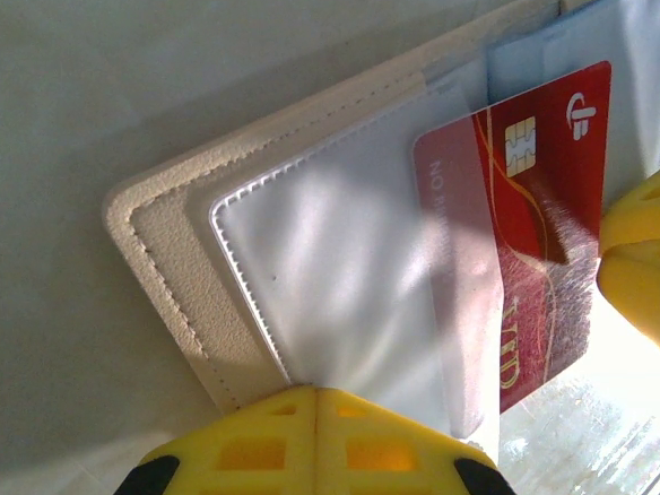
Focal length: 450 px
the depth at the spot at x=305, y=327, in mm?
85 millimeters
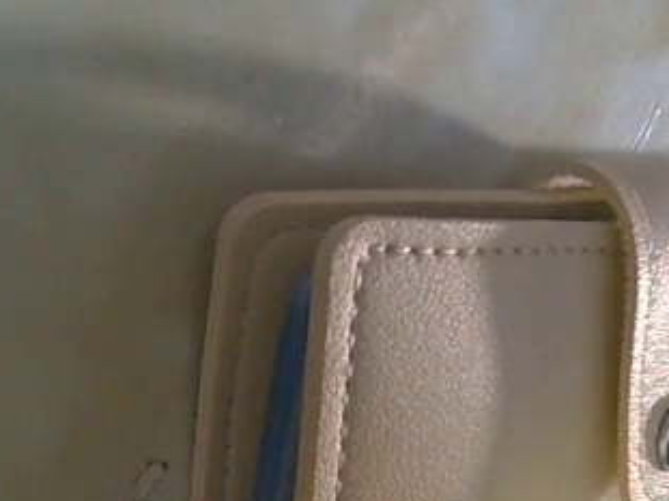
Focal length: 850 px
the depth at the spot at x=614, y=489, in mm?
110 millimeters
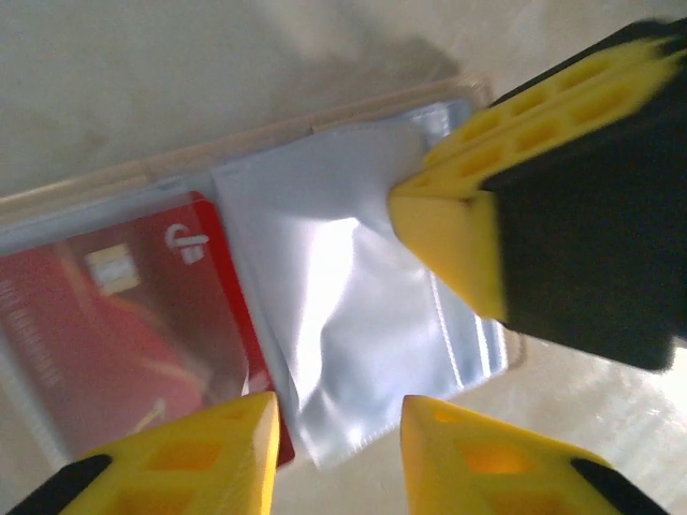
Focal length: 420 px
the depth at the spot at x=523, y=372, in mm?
166 millimeters
